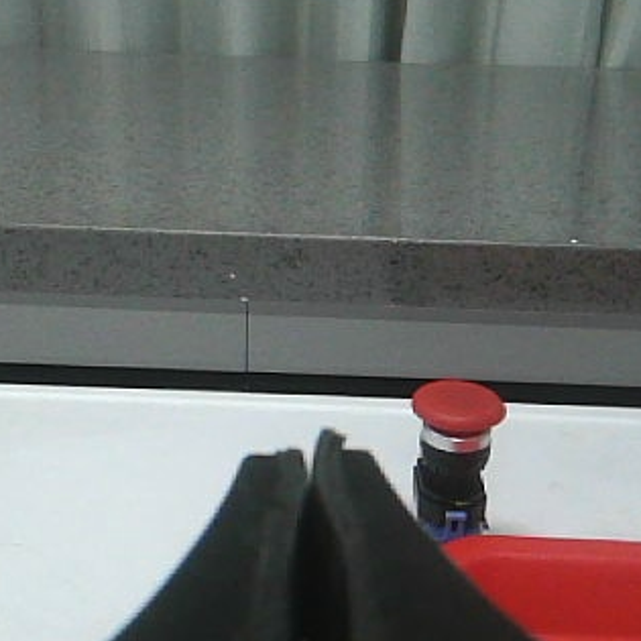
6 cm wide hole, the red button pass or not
Yes.
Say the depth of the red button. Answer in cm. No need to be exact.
41 cm.
